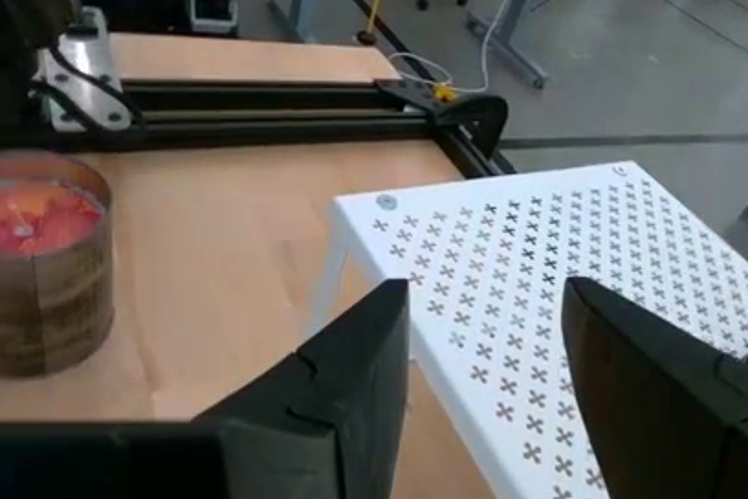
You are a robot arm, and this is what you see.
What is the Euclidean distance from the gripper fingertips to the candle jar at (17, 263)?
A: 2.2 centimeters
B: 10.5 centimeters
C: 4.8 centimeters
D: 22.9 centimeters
D

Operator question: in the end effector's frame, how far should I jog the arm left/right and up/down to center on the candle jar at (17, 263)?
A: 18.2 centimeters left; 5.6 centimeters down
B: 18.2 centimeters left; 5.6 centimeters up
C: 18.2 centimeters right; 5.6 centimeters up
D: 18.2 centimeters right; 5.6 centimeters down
A

